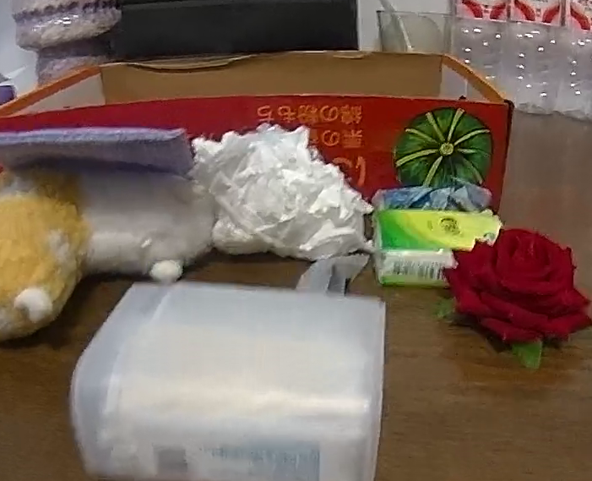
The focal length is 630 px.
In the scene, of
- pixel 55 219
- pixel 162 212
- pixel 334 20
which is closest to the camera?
pixel 55 219

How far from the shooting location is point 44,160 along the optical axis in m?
0.27

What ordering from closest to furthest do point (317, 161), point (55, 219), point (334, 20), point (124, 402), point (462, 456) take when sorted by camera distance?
point (124, 402), point (462, 456), point (55, 219), point (317, 161), point (334, 20)

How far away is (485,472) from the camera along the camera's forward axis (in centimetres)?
17.8

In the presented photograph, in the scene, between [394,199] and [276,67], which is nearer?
[394,199]

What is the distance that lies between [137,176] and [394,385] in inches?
6.00

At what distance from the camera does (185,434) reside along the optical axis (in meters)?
0.16

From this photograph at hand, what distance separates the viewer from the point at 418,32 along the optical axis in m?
0.72

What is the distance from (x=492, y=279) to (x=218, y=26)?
51.5 centimetres

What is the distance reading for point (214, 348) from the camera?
175mm

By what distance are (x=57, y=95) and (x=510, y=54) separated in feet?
1.62

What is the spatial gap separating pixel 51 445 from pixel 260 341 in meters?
0.08

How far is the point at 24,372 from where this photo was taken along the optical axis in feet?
0.76

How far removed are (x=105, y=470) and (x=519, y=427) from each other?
13.7 centimetres

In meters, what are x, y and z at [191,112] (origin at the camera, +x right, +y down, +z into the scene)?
(-0.060, -0.077, 0.363)

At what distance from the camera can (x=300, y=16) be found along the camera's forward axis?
0.64 metres

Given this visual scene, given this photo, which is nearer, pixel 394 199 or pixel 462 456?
pixel 462 456

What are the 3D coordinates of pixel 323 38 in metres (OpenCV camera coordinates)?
(0.033, -0.217, 0.648)

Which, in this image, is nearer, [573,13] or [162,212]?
[162,212]

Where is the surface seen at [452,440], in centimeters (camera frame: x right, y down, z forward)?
(5.2, 6.3, 19.3)

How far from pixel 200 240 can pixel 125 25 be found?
0.47m

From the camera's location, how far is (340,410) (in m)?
0.16

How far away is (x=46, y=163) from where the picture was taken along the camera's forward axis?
27.8 cm
